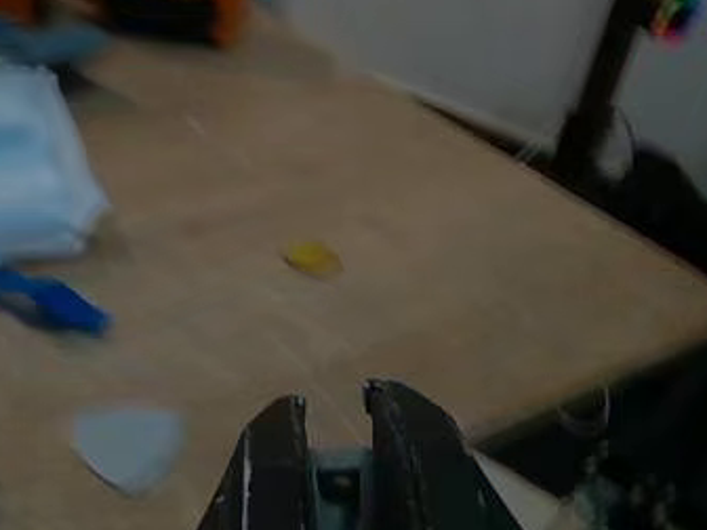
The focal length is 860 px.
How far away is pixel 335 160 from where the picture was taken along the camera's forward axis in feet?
1.359

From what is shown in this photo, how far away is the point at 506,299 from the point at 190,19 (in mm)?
276

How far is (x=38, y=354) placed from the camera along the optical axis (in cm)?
27.4

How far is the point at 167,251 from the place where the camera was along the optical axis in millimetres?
331

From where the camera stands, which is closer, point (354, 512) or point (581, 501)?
point (354, 512)

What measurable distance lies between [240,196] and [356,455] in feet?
0.946

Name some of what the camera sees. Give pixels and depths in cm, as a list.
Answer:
- pale chip [127, 446]: 24.7 cm

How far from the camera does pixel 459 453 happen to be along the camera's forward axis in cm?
8.9

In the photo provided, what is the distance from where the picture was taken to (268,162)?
40.4 cm

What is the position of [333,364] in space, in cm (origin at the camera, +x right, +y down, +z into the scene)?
(-0.7, 3.3, 28.9)

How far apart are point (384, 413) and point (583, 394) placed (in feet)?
0.713

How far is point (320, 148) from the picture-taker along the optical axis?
423 millimetres

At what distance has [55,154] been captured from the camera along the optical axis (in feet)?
1.105

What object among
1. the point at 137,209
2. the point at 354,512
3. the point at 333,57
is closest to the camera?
the point at 354,512

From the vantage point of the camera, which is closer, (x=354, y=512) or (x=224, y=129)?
(x=354, y=512)

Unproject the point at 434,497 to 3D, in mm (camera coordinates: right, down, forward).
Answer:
(8, 22, 82)

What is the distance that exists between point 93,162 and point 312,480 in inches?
12.29

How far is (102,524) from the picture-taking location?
0.732 feet
